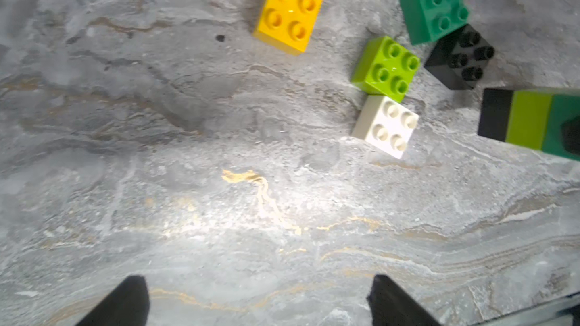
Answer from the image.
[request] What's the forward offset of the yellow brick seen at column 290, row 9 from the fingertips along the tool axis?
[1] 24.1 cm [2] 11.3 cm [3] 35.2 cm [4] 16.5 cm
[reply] [2] 11.3 cm
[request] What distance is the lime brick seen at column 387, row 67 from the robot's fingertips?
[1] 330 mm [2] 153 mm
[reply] [2] 153 mm
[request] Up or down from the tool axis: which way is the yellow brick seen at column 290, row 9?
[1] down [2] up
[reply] [2] up
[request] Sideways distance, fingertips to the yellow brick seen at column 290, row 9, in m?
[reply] right: 0.018 m
